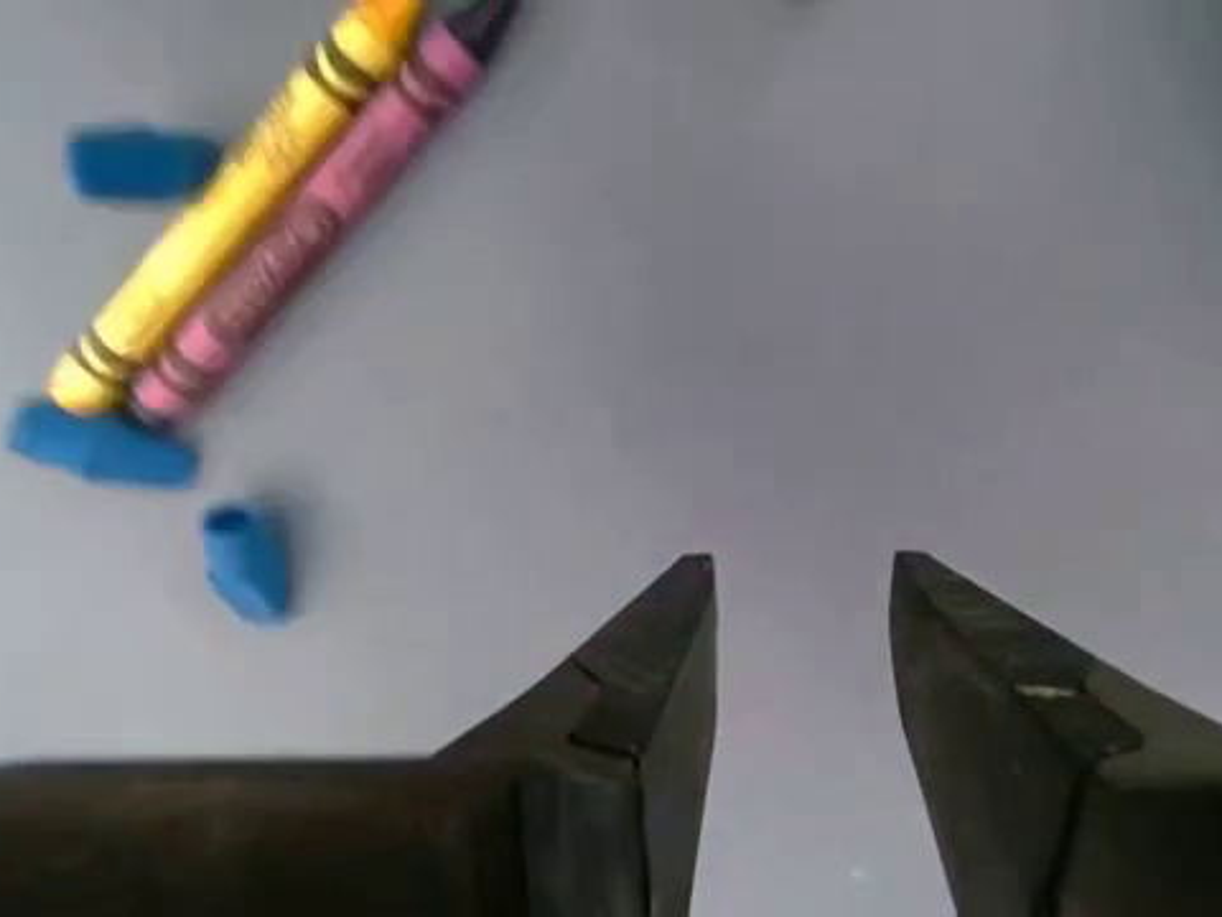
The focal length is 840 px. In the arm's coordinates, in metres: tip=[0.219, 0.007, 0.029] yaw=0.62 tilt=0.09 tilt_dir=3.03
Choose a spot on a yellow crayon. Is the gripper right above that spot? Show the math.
Yellow crayon: at (352, 62)
Going straight down, the gripper lands at: (806, 497)
Gap right in the image: about -0.067 m
Gap up in the image: about 0.069 m
Image right, in the arm's axes = (cos(yaw), sin(yaw)) = (cos(0.62), sin(0.62)) = (0.814, 0.581)
Image up, in the arm's axes = (-sin(yaw), cos(yaw)) = (-0.581, 0.814)
Move = gap right * image right + gap up * image up = -0.067 * (0.814, 0.581) + 0.069 * (-0.581, 0.814) = (-0.095, 0.017) m
Target = tip + move = (0.219, 0.007) + (-0.095, 0.017) = (0.124, 0.024) m
Distance to move = sqrt((-0.095)^2 + 0.017^2) = 0.097 m
Lined up (within 0.02 m)? 0.097 >= 0.02, so no
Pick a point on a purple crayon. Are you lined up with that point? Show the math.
Purple crayon: at (413, 103)
Going straight down, the gripper lands at: (806, 497)
Gap right in the image: about -0.059 m
Gap up in the image: about 0.063 m
Image right, in the arm's axes = (cos(yaw), sin(yaw)) = (cos(0.62), sin(0.62)) = (0.814, 0.581)
Image up, in the arm's axes = (-sin(yaw), cos(yaw)) = (-0.581, 0.814)
Move = gap right * image right + gap up * image up = -0.059 * (0.814, 0.581) + 0.063 * (-0.581, 0.814) = (-0.085, 0.017) m
Target = tip + move = (0.219, 0.007) + (-0.085, 0.017) = (0.134, 0.024) m
Distance to move = sqrt((-0.085)^2 + 0.017^2) = 0.087 m
Lined up (within 0.02 m)? 0.087 >= 0.02, so no
